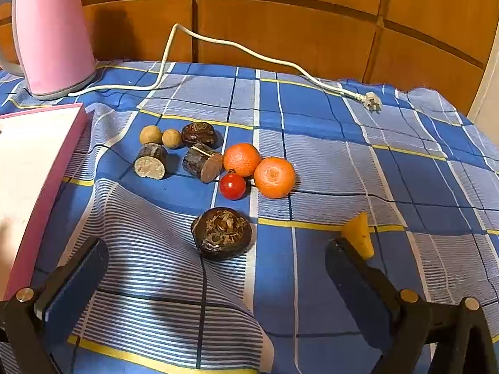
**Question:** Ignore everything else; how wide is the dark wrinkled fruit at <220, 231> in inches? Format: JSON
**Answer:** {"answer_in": 1.9}

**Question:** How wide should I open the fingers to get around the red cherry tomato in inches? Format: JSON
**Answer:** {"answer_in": 1.0}

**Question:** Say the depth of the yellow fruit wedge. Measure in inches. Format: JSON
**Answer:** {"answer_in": 8.3}

